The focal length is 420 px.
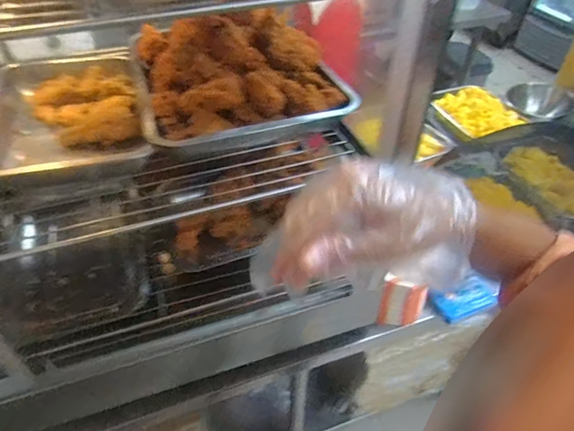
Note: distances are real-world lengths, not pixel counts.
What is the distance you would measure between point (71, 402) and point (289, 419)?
602 millimetres

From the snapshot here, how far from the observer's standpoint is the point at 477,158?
3.480 ft

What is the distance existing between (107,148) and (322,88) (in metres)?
0.311

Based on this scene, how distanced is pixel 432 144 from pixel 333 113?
0.685 meters

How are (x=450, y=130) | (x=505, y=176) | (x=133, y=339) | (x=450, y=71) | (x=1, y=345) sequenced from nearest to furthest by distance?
(x=1, y=345)
(x=133, y=339)
(x=505, y=176)
(x=450, y=130)
(x=450, y=71)

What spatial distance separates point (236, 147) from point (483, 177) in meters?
0.724

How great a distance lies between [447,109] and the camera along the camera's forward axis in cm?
128.6

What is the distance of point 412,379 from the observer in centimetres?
114.7

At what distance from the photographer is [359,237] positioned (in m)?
0.261

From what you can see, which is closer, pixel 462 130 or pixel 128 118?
pixel 128 118

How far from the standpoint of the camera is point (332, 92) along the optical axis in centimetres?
57.6

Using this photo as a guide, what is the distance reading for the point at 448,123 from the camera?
124.0 centimetres

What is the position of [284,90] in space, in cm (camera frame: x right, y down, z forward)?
(-0.3, -16.9, 56.0)

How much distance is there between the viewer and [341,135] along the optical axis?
591 mm

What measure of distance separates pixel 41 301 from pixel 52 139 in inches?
9.21

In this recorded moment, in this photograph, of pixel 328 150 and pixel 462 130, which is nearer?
pixel 328 150

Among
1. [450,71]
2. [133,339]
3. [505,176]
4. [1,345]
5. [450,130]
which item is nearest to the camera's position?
[1,345]

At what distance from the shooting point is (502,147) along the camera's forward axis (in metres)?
1.101

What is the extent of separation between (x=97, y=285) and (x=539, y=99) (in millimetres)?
1528

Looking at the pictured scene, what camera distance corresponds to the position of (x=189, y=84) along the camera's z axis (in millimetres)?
565

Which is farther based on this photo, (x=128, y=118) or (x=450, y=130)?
(x=450, y=130)

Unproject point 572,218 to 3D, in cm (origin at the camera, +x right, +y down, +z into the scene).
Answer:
(65.2, 0.7, 94.9)

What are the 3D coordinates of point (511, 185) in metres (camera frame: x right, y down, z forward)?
(0.551, -0.073, 1.018)
